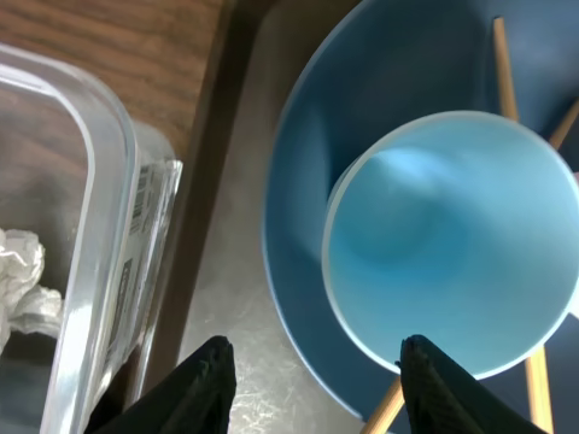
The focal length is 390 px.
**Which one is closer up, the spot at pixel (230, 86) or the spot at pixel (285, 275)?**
The spot at pixel (285, 275)

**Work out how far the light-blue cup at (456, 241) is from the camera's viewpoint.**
0.165 metres

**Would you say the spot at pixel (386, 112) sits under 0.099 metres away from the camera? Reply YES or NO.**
NO

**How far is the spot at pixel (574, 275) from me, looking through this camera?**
0.107 metres

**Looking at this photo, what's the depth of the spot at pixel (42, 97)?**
0.181 metres

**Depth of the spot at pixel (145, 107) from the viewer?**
0.184 metres

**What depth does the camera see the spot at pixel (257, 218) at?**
0.192 metres

